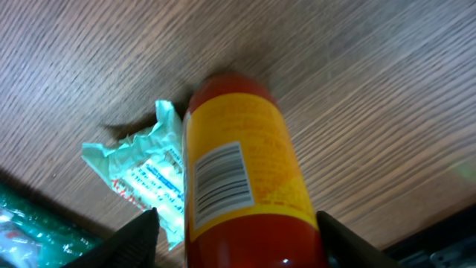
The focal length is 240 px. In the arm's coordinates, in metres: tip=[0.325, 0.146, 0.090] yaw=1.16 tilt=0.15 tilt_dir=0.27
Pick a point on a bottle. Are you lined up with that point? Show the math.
Bottle: pixel (251, 229)
Going straight down, the gripper lands at: (223, 108)
Offset right in the image ≈ 0.004 m
Offset up in the image ≈ 0.017 m, after correcting for the viewing angle (in raw pixels, the point is below the landing spot)
Image right, in the arm's axes = (cos(yaw), sin(yaw)) = (cos(1.16), sin(1.16)) = (0.399, 0.917)
Image up, in the arm's axes = (-sin(yaw), cos(yaw)) = (-0.917, 0.399)
Move = offset right · image right + offset up · image up = 0.004 · (0.399, 0.917) + 0.017 · (-0.917, 0.399) = (-0.014, 0.010) m
Goal = tip + move = (0.325, 0.146) + (-0.014, 0.010) = (0.311, 0.156) m
Length of the move = √((-0.014)² + 0.010²) = 0.017 m
Lined up (within 0.02 m)? 0.017 < 0.02, so yes
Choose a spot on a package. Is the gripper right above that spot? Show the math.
Package: pixel (137, 166)
Going straight down, the gripper lands at: (223, 108)
Offset right in the image ≈ -0.058 m
Offset up in the image ≈ -0.021 m
Image right, in the arm's axes = (cos(yaw), sin(yaw)) = (cos(1.16), sin(1.16)) = (0.399, 0.917)
Image up, in the arm's axes = (-sin(yaw), cos(yaw)) = (-0.917, 0.399)
Move = offset right · image right + offset up · image up = -0.058 · (0.399, 0.917) + (-0.021) · (-0.917, 0.399) = (-0.004, -0.062) m
Goal = tip + move = (0.325, 0.146) + (-0.004, -0.062) = (0.321, 0.084) m
Length of the move = √((-0.004)² + (-0.062)²) = 0.062 m
Lined up (within 0.02 m)? 0.062 ≥ 0.02, so no
